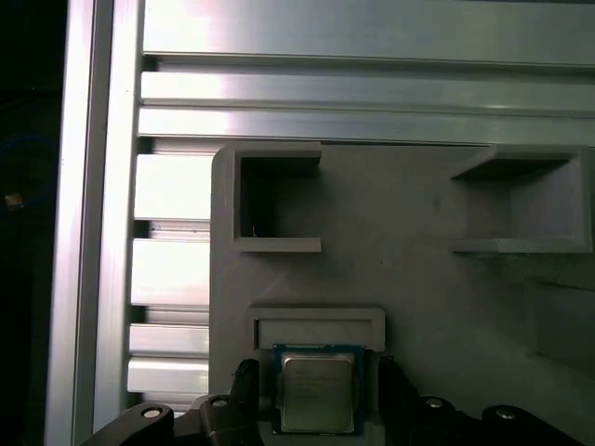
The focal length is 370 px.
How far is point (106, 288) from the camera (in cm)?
17.2
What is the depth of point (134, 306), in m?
0.174
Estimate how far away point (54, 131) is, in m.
1.069
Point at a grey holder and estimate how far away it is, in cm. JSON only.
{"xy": [527, 190], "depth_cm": 15.1}
